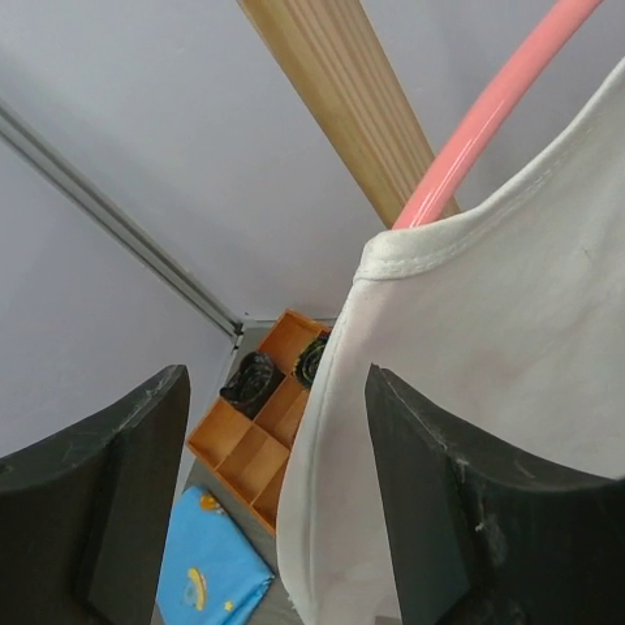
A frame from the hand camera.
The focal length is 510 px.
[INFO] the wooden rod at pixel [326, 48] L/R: right
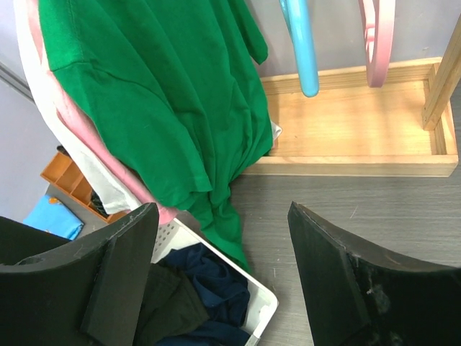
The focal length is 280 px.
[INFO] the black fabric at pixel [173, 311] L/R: left
